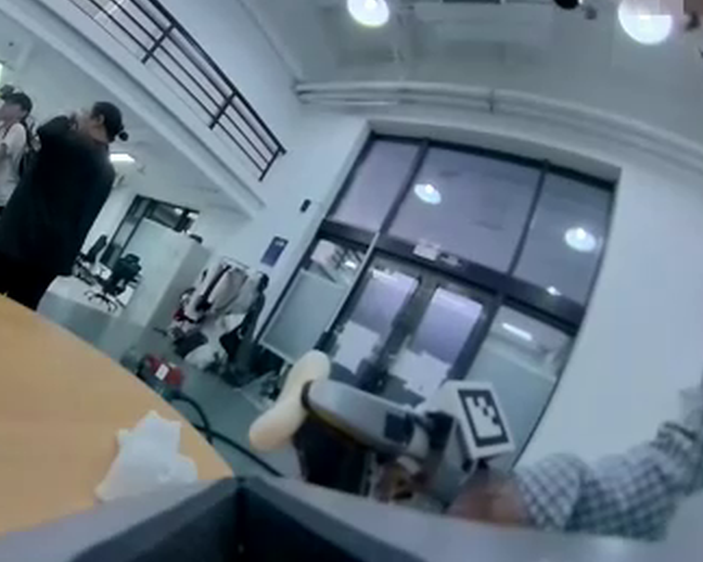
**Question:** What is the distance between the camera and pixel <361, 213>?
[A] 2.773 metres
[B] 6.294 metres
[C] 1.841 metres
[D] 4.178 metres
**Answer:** D

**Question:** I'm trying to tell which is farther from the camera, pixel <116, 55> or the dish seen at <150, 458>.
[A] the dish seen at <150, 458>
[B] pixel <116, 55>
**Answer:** B

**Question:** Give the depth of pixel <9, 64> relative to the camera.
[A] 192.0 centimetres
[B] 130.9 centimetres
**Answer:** A

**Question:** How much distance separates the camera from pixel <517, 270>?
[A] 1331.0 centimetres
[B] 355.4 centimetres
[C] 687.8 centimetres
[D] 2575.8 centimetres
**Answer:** B

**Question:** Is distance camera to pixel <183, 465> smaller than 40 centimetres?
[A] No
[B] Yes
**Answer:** B

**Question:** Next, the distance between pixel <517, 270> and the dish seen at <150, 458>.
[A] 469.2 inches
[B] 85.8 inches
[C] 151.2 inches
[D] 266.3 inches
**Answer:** C

